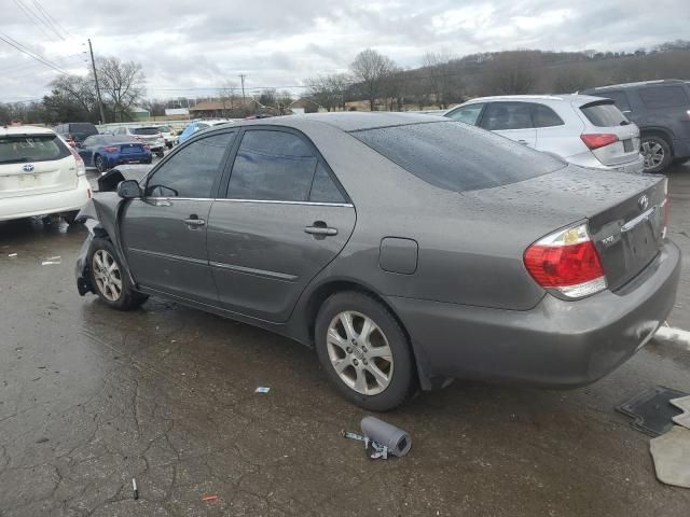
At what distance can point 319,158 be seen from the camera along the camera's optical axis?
326cm

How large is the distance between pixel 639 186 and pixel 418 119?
1.45 m

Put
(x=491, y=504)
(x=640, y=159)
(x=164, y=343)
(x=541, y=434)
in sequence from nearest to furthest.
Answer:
(x=491, y=504) → (x=541, y=434) → (x=164, y=343) → (x=640, y=159)

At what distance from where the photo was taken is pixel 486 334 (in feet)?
8.38

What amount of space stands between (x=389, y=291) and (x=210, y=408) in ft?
4.41

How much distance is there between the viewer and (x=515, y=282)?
2449 mm

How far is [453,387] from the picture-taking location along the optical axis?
346 centimetres

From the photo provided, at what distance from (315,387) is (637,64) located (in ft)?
90.3

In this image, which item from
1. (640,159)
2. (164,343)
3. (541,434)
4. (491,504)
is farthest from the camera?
(640,159)

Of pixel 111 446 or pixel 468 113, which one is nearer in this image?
pixel 111 446

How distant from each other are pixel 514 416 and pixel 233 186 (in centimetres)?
222

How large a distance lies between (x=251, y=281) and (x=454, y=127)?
168 centimetres

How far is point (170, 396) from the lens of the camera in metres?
3.50

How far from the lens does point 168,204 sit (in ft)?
13.6

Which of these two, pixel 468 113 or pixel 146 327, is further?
pixel 468 113

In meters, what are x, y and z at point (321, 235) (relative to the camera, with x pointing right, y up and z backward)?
(-0.13, 0.13, -3.09)

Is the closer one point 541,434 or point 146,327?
point 541,434

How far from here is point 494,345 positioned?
255 centimetres

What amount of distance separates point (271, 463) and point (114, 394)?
4.36ft

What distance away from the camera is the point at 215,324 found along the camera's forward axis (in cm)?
467

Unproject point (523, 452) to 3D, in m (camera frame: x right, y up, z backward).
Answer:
(0.87, -0.95, -2.78)

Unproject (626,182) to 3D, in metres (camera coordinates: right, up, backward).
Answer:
(1.52, 0.41, -3.05)

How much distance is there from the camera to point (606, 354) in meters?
2.49
